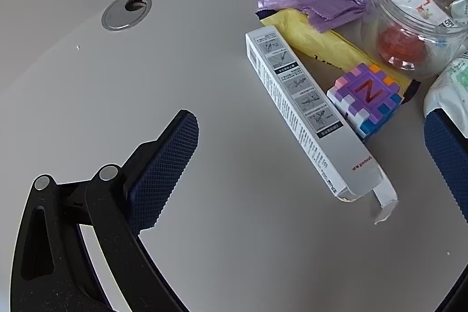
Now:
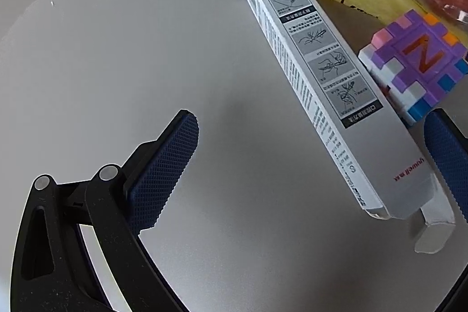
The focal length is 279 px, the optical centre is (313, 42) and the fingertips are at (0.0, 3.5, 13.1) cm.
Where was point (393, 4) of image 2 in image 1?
[351, 59]
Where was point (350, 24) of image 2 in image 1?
[322, 73]
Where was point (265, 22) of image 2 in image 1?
[264, 73]
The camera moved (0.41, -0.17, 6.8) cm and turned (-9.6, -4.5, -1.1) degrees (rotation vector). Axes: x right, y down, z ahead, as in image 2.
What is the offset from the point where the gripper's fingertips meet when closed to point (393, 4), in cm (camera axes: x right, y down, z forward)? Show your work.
Match in image 1: (351, 59)
Lens distortion: too large to triangulate
Depth ≈ 14.1 cm
Right of the camera ≈ 4.2 cm
Down from the camera ≈ -2.0 cm
From the fingertips = (right, down, depth) − fingertips = (4.2, -2.0, 14.1) − (0.0, 3.5, 13.1) = (4.2, -5.5, 1.0) cm
Between the fingers? no
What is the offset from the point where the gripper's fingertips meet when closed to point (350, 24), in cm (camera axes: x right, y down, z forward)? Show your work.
Match in image 1: (322, 73)
Lens distortion: small
Corrected for the turn = (322, 73) rotated by (9.6, 4.5, 1.1) degrees = (344, 27)
Parallax in x = 344 − 350 = -6 px, too small to triangulate
Depth ≈ 16.4 cm
Right of the camera = (x − centre x) × depth ÷ focal length = (350 − 313) × 16.4 ÷ 279 = 2.2 cm
Down from the camera = (y − centre y) × depth ÷ focal length = (24 − 42) × 16.4 ÷ 279 = -1.1 cm
From the fingertips = (right, down, depth) − fingertips = (2.2, -1.1, 16.4) − (0.0, 3.5, 13.1) = (2.2, -4.6, 3.3) cm
Between the fingers? no
